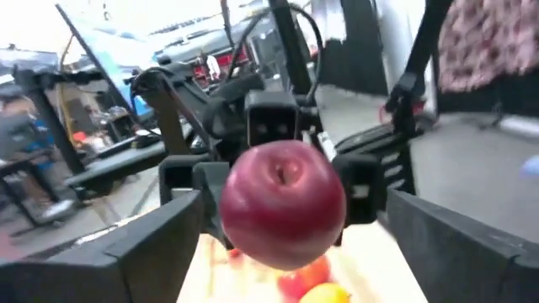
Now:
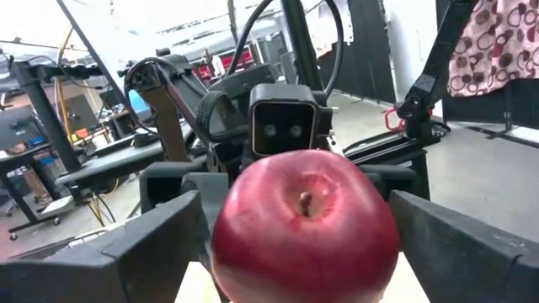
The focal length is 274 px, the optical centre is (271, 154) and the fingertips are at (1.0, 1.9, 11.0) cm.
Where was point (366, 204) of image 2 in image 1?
[323, 174]
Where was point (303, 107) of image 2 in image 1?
[287, 110]
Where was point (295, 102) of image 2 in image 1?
[280, 106]
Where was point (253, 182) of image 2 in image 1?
[247, 164]
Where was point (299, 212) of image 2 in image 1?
[278, 181]
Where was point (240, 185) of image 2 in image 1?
[238, 167]
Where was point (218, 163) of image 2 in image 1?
[219, 158]
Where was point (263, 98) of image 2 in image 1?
[255, 104]
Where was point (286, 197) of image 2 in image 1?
[270, 172]
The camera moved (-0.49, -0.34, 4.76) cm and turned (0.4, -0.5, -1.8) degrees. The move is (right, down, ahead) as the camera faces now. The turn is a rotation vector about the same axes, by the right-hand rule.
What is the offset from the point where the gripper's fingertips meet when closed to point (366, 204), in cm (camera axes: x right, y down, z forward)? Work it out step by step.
Same point in image 1: (323, 174)
Lens distortion: small
Without the rotation = (323, 174) rotated by (-0.4, 0.5, 1.8) degrees = (325, 178)
Parallax in x = 325 - 366 = -41 px
Pixels from centre = 325 - 271 = 54 px
Depth = (focal length * move right - pixels from centre * move ahead) / parallax = (274 * (-0.49) - 54 * 4.76) / (-41) = (-134.26 - 257.04) / (-41) = -391.3 / (-41) = 9.5 cm
Right of the camera = (x - centre x) * depth / focal length = (366 - 271) * 9.5 / 274 = 3.3 cm
Down from the camera = (y - centre y) * depth / focal length = (204 - 154) * 9.5 / 274 = 1.7 cm
From the fingertips = (right, down, depth) - fingertips = (3.3, 1.7, 9.5) - (1.0, 1.9, 11.0) = (2.3, -0.2, -1.5) cm
Between the fingers? maybe
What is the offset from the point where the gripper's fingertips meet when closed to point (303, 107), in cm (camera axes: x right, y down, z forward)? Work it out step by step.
Same point in image 1: (287, 110)
Lens distortion: small
Without the rotation = (287, 110) rotated by (-0.4, 0.5, 1.8) degrees = (291, 112)
Parallax in x = 291 - 303 = -12 px
Pixels from centre = 291 - 271 = 20 px
Depth = (focal length * move right - pixels from centre * move ahead) / parallax = (274 * (-0.49) - 20 * 4.76) / (-12) = (-134.26 - 95.2) / (-12) = -229.46 / (-12) = 19.1 cm
Right of the camera = (x - centre x) * depth / focal length = (303 - 271) * 19.1 / 274 = 2.2 cm
Down from the camera = (y - centre y) * depth / focal length = (107 - 154) * 19.1 / 274 = -3.3 cm
From the fingertips = (right, down, depth) - fingertips = (2.2, -3.3, 19.1) - (1.0, 1.9, 11.0) = (1.2, -5.2, 8.1) cm
Between the fingers? no
